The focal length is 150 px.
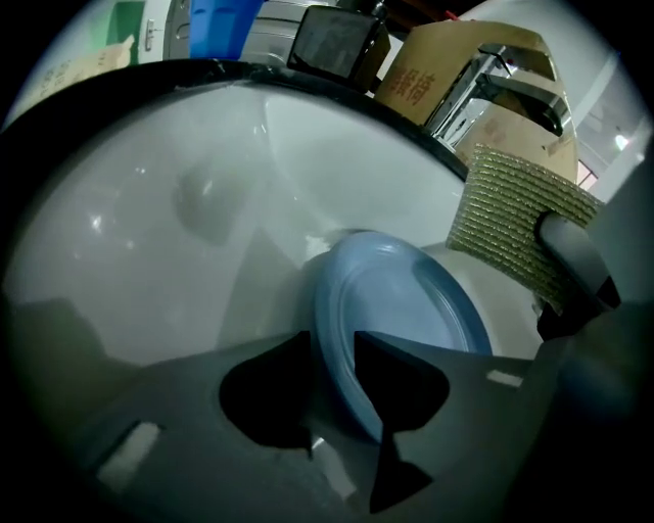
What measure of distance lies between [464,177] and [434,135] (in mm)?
65

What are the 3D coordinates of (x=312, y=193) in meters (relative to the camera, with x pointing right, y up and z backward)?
(-0.018, 0.069, -0.158)

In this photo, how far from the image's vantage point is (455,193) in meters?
0.16

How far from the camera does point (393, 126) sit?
110 mm

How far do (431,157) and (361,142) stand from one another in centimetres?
8.1

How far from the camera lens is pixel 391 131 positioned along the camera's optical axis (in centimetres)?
11.6

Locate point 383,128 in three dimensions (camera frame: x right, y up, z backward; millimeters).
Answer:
(51, 121, -115)

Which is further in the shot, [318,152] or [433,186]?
[433,186]

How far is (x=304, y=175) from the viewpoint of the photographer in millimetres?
146

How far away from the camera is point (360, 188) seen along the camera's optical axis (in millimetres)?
160

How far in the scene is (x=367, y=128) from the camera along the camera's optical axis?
0.380ft

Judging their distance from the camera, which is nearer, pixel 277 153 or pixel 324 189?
pixel 277 153

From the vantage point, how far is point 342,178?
15.2cm

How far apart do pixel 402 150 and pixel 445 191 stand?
8.4 cm

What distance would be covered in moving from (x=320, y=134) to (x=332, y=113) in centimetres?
2.2

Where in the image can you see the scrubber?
[516, 229]

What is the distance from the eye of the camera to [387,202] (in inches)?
6.87

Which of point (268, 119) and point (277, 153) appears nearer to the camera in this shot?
point (268, 119)
